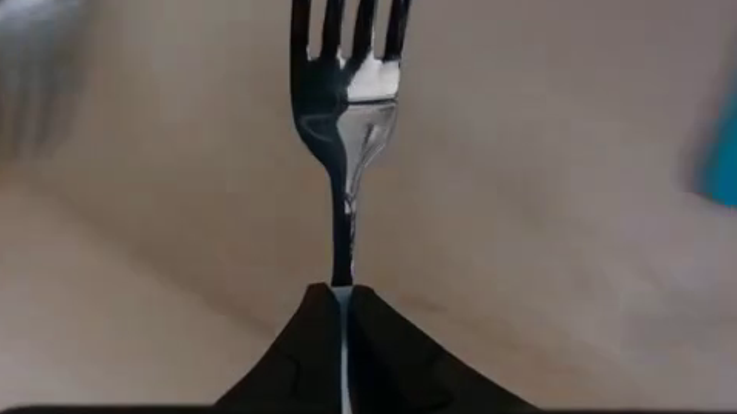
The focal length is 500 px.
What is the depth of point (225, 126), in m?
0.127
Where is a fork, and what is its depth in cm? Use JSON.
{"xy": [342, 86], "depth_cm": 9.9}
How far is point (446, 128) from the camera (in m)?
0.123
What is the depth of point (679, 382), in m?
0.136
